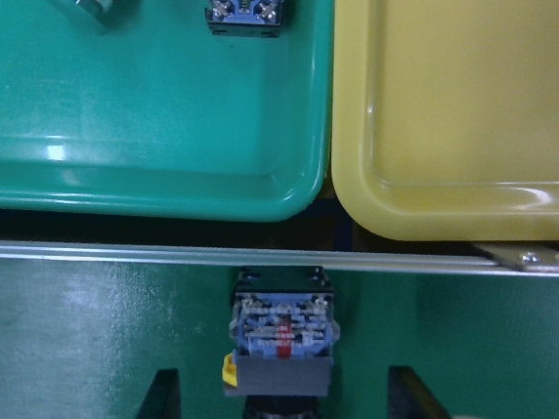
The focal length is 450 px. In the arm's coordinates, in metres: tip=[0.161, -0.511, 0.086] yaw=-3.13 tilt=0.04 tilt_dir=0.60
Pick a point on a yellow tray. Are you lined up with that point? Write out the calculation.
Yellow tray: at (445, 154)
Spot straight below the gripper: (281, 387)
Gap right in the image ~ 0.088 m
Gap up in the image ~ 0.081 m
Image right, in the arm's axes = (cos(yaw), sin(yaw)) = (cos(-3.13), sin(-3.13)) = (-1.000, -0.012)
Image up, in the arm's axes = (-sin(yaw), cos(yaw)) = (0.012, -1.000)
Move = gap right * image right + gap up * image up = 0.088 * (-1.000, -0.012) + 0.081 * (0.012, -1.000) = (-0.087, -0.082) m
New position = tip + move = (0.161, -0.511) + (-0.087, -0.082) = (0.074, -0.593) m
Distance to move = sqrt((-0.087)**2 + (-0.082)**2) = 0.120 m
Lined up (within 0.02 m)? 0.120 >= 0.02, so no
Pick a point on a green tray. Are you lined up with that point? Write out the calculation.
Green tray: at (150, 116)
Spot straight below the gripper: (281, 387)
Gap right in the image ~ -0.063 m
Gap up in the image ~ 0.104 m
Image right, in the arm's axes = (cos(yaw), sin(yaw)) = (cos(-3.13), sin(-3.13)) = (-1.000, -0.012)
Image up, in the arm's axes = (-sin(yaw), cos(yaw)) = (0.012, -1.000)
Move = gap right * image right + gap up * image up = -0.063 * (-1.000, -0.012) + 0.104 * (0.012, -1.000) = (0.064, -0.103) m
New position = tip + move = (0.161, -0.511) + (0.064, -0.103) = (0.225, -0.614) m
Distance to move = sqrt(0.064**2 + (-0.103)**2) = 0.121 m
Lined up (within 0.02 m)? 0.121 >= 0.02, so no
